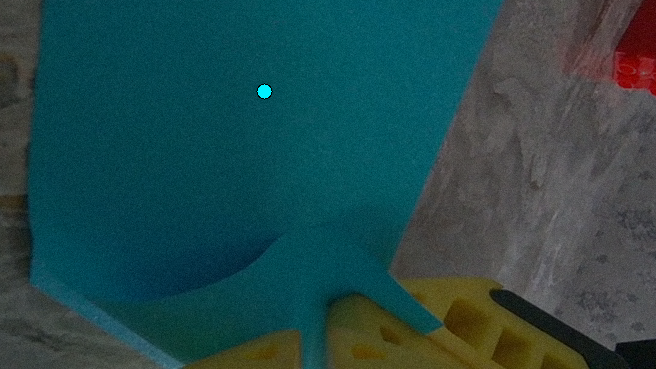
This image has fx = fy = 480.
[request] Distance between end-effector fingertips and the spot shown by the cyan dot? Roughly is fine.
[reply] 5 cm
